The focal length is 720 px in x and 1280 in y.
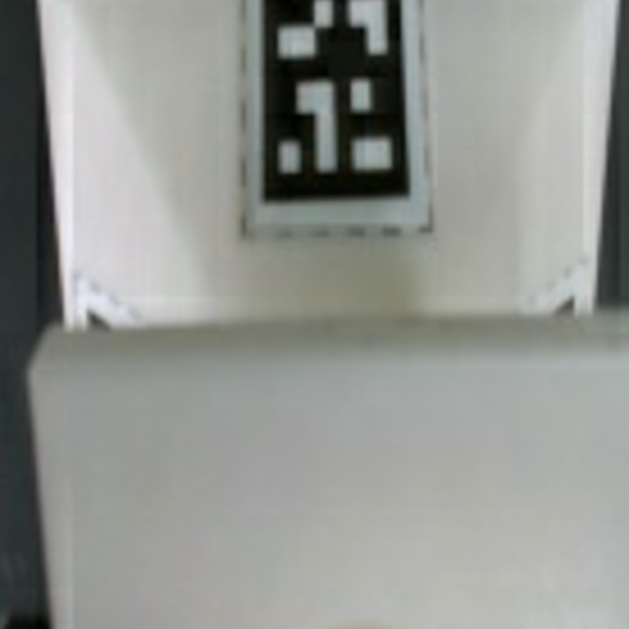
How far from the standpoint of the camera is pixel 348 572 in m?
0.086

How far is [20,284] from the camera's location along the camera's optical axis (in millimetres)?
124

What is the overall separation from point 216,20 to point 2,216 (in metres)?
0.044

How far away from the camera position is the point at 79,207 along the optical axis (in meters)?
0.111

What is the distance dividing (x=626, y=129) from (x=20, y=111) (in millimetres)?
101

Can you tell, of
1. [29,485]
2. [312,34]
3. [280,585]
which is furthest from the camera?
[29,485]

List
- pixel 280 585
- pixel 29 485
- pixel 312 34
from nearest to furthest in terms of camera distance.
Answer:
pixel 280 585, pixel 312 34, pixel 29 485

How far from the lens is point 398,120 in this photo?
109 millimetres

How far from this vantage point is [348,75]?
0.355 feet

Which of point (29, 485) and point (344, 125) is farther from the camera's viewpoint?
point (29, 485)

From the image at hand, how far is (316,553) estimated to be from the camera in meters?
0.085

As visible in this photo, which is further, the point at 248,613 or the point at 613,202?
the point at 613,202

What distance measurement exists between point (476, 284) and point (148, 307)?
52 millimetres

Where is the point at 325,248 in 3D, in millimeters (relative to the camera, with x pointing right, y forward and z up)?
(2, 111, 6)

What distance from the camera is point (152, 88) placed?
0.109 meters

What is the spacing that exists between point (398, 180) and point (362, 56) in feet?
0.039

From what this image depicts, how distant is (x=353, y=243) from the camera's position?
4.35 inches

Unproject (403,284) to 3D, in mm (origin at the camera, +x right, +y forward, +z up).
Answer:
(14, 112, 3)

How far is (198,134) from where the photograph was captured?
10.9 cm

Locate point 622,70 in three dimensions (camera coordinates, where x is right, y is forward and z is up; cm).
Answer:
(5.0, 11.9, 2.3)

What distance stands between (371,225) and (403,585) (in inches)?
1.40

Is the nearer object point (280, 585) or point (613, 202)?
point (280, 585)

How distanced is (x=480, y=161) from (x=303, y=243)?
2.8 cm
